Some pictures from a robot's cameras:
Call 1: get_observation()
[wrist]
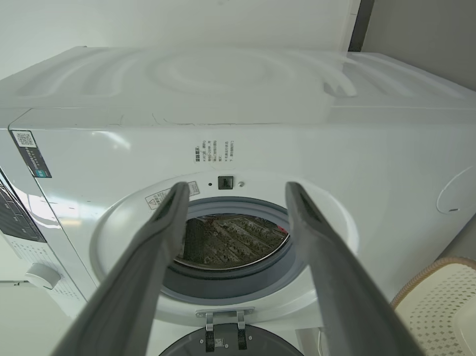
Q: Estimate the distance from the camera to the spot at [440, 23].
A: Around 20 in.
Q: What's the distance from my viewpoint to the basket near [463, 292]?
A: Roughly 18 in from the viewpoint.
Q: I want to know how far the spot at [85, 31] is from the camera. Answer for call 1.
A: The depth is 27 in.
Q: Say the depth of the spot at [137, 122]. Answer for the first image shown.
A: I'd say 11 in.
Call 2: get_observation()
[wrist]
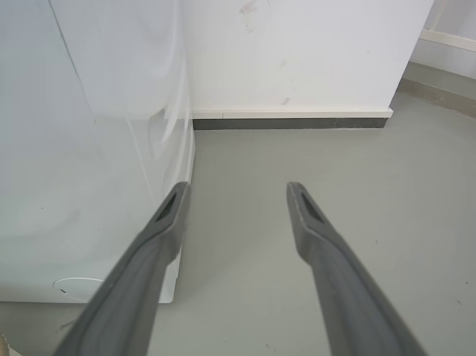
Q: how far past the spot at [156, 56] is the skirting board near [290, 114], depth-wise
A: That's about 19 in.
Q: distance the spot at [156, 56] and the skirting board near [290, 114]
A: roughly 22 in
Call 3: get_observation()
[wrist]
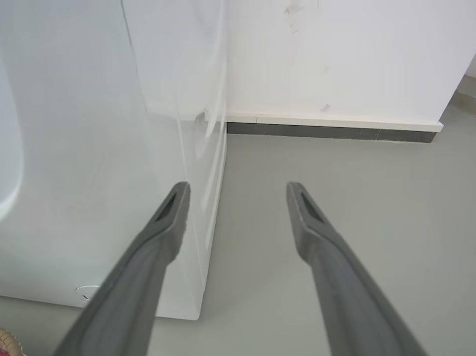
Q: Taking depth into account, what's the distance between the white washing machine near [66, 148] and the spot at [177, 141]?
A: Roughly 3 in.
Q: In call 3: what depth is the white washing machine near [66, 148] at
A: 6 in, roughly.
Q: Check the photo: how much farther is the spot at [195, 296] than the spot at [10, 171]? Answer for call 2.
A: Around 10 in deeper.
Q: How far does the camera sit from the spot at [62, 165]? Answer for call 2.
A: Looks like 8 in.
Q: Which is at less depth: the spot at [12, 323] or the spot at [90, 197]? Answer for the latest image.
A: Should be the spot at [90, 197].
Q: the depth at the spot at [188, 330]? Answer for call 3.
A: The camera is 16 in from the spot at [188, 330].
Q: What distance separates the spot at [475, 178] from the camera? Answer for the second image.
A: Looks like 28 in.
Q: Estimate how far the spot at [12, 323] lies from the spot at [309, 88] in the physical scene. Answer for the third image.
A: About 34 in apart.
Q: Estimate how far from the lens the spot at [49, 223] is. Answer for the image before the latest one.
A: I'd estimate 10 in.
